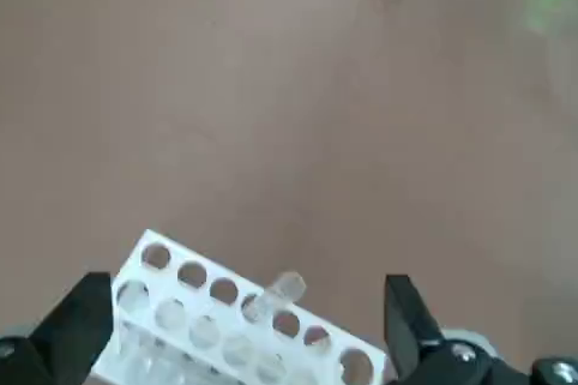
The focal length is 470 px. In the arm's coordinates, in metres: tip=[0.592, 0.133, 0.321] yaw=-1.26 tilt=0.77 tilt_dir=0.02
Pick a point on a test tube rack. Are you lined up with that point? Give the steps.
Test tube rack: pixel (239, 341)
Spot straight below the gripper: (178, 381)
Error right in the image ≈ 0.038 m
Error up in the image ≈ 0.023 m
Image right, in the arm's axes = (cos(yaw), sin(yaw)) = (cos(-1.26), sin(-1.26)) = (0.306, -0.952)
Image up, in the arm's axes = (-sin(yaw), cos(yaw)) = (0.952, 0.306)
Move = error right × image right + error up × image up = 0.038 × (0.306, -0.952) + 0.023 × (0.952, 0.306) = (0.034, -0.029) m
Target = tip + move = (0.592, 0.133) + (0.034, -0.029) = (0.626, 0.104) m
Length of the move = √(0.034² + (-0.029)²) = 0.045 m
Lined up (within 0.02 m)? 0.045 ≥ 0.02, so no
